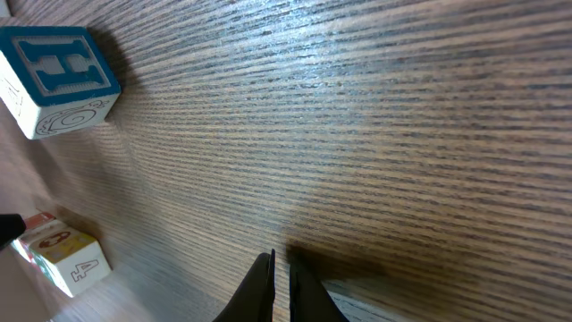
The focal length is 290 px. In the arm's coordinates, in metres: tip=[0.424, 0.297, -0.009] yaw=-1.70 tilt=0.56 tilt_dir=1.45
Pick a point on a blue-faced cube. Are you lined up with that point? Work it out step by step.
Blue-faced cube: pixel (60, 89)
Where the gripper would land: (289, 258)
Gap right in the image ~ -0.083 m
Gap up in the image ~ 0.051 m
Image right, in the arm's axes = (cos(yaw), sin(yaw)) = (cos(-1.70), sin(-1.70)) = (-0.129, -0.992)
Image up, in the arm's axes = (-sin(yaw), cos(yaw)) = (0.992, -0.129)
Move = gap right * image right + gap up * image up = -0.083 * (-0.129, -0.992) + 0.051 * (0.992, -0.129) = (0.061, 0.076) m
Goal = tip + move = (0.424, 0.297) + (0.061, 0.076) = (0.485, 0.373) m
Length of the move = sqrt(0.061**2 + 0.076**2) = 0.097 m
Lined up (within 0.02 m)? 0.097 >= 0.02, so no
